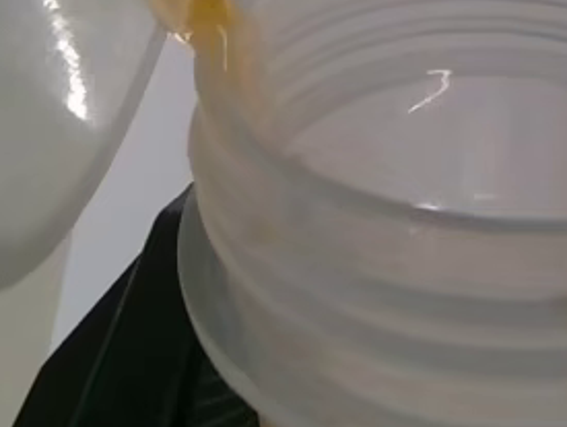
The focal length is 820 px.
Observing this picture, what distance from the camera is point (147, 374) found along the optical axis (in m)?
0.068

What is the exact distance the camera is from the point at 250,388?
7.0 cm

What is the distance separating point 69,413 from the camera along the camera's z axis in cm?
6.7

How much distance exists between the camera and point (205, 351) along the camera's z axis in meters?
0.070

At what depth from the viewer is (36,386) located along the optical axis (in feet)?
0.229

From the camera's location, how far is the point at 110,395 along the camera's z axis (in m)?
0.068

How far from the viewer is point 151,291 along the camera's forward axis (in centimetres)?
7.2
